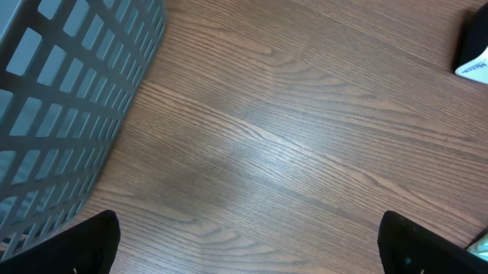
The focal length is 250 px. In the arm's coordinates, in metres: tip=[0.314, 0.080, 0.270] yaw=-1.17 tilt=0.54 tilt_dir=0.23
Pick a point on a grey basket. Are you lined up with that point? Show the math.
Grey basket: pixel (80, 44)
Going straight down, the gripper lands at: (225, 174)
Gap right in the image ≈ -0.111 m
Gap up in the image ≈ 0.106 m
Image right, in the arm's axes = (cos(yaw), sin(yaw)) = (cos(-1.17), sin(-1.17)) = (0.390, -0.921)
Image up, in the arm's axes = (-sin(yaw), cos(yaw)) = (0.921, 0.390)
Move = gap right · image right + gap up · image up = -0.111 · (0.390, -0.921) + 0.106 · (0.921, 0.390) = (0.054, 0.144) m
Goal = tip + move = (0.314, 0.080) + (0.054, 0.144) = (0.368, 0.224) m
Distance to move = √(0.054² + 0.144²) = 0.154 m
Lined up (within 0.02 m)? 0.154 ≥ 0.02, so no
